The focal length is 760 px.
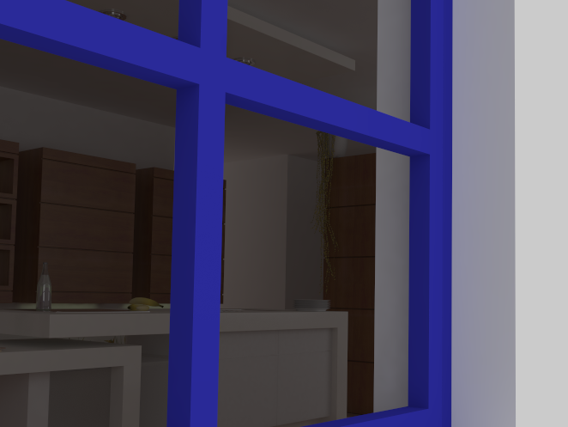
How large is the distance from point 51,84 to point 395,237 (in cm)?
545

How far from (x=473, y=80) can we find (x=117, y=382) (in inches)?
116

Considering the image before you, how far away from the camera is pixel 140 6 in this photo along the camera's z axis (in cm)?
395

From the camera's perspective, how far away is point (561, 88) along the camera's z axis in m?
1.05

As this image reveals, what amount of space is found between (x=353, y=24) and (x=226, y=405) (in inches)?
91.1

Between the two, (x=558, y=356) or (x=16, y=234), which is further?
(x=16, y=234)

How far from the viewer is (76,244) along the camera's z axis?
609cm

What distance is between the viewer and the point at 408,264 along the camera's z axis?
3.28ft

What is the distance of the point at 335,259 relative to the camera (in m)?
6.02

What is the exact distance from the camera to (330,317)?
4.70 metres

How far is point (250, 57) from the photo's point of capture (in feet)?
15.6

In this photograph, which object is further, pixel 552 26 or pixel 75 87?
pixel 75 87

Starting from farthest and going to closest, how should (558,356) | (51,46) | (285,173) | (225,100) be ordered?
(285,173), (558,356), (225,100), (51,46)

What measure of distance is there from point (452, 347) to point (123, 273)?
5.70 m

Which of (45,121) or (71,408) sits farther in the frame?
(45,121)

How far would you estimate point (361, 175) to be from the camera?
5931mm

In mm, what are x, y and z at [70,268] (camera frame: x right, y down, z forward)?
(-1686, 436, 6030)

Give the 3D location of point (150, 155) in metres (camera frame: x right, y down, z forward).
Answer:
(-1.25, -0.55, 7.20)

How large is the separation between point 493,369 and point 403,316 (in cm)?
14

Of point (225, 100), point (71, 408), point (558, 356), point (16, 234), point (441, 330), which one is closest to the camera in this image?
point (225, 100)

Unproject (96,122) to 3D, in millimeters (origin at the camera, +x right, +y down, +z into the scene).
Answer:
(-1649, -798, 6752)

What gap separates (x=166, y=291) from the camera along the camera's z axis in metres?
6.76

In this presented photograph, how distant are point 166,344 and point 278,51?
1853 millimetres
